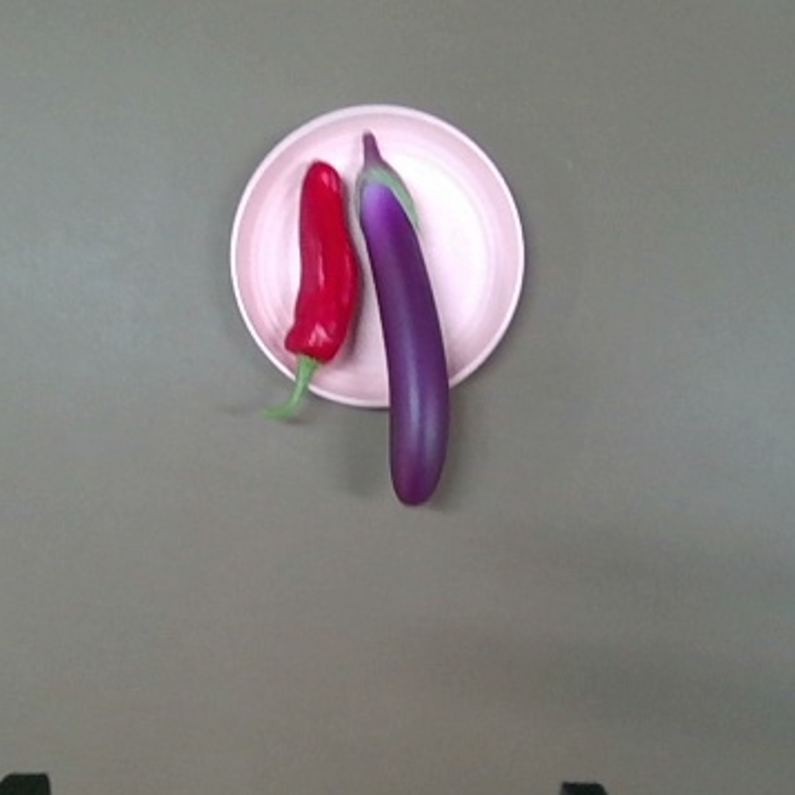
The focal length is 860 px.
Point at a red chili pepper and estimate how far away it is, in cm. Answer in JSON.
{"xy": [325, 307], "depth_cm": 57.1}
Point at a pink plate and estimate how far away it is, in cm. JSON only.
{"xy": [469, 225], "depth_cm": 59.2}
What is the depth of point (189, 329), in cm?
61.5
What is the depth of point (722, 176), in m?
0.593
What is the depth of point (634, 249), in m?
0.601
